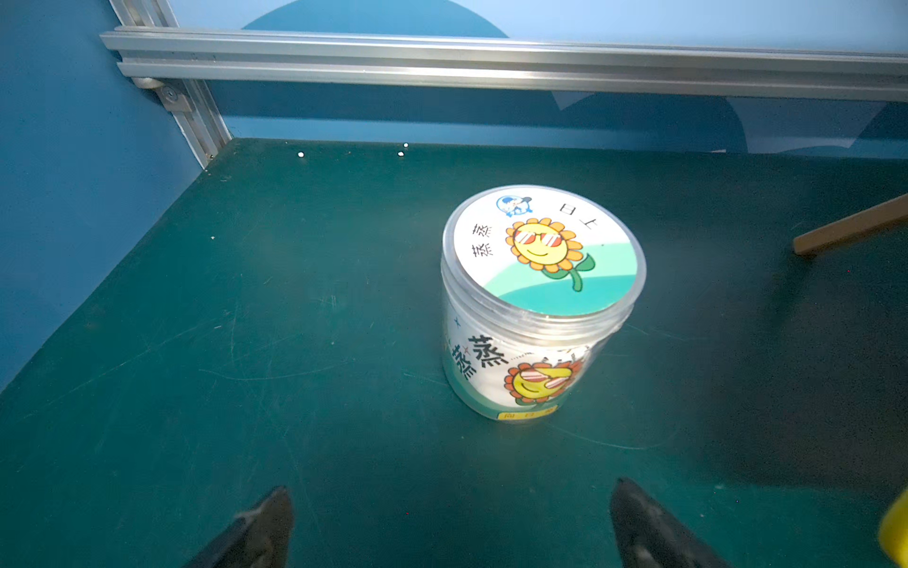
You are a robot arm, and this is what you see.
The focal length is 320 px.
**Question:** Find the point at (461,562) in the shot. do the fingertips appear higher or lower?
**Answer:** higher

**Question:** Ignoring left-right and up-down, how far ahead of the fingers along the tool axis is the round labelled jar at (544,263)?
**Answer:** 2 inches

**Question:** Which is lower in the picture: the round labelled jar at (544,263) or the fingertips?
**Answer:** the fingertips

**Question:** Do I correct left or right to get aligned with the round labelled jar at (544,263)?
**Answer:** right

